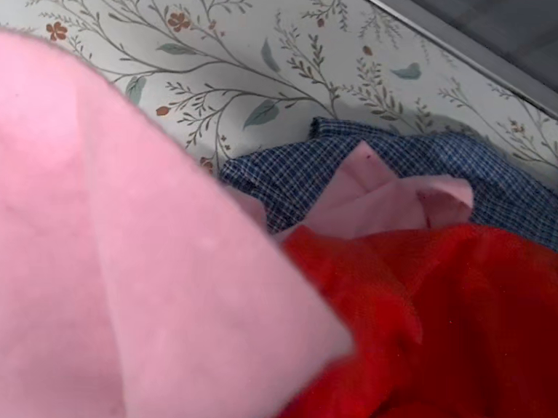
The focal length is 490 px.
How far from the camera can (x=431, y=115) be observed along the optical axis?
1.360 ft

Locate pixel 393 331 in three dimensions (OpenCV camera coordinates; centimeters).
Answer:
(5.4, 5.6, 27.5)

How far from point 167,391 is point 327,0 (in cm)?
37.1

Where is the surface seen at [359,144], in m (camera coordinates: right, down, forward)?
(0.050, -0.042, 0.333)

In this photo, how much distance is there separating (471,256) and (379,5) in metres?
0.223

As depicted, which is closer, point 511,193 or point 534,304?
point 534,304

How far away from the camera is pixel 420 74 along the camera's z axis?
418mm

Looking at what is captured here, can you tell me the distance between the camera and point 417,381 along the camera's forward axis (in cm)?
27.0

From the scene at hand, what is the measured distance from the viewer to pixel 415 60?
419mm

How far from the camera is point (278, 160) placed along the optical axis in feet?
1.068

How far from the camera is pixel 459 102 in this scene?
1.401 ft

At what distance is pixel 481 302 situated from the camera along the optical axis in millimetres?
296

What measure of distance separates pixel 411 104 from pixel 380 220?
128 mm

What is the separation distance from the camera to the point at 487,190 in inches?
15.33

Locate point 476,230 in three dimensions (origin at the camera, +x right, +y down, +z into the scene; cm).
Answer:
(10.9, 0.9, 31.2)

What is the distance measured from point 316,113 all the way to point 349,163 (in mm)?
59

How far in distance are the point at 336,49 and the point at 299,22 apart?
36 millimetres

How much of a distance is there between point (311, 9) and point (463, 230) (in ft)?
0.644

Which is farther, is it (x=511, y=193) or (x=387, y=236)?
(x=511, y=193)

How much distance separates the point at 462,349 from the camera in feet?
0.938
